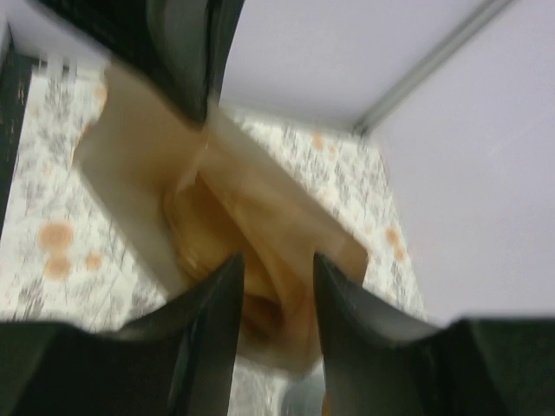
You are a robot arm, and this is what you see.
- Can you tell me which is farther away, the spot at pixel (521, 81) or the spot at pixel (405, 248)?
= spot at pixel (405, 248)
- Say the depth of the spot at pixel (29, 65). Give it in centimeters.
= 51.9
- Could you check if the spot at pixel (200, 55) is closer to the camera than 9 centimeters?
= no
- How far from the camera would you say the spot at pixel (258, 43) is in centimeters?
= 61.4
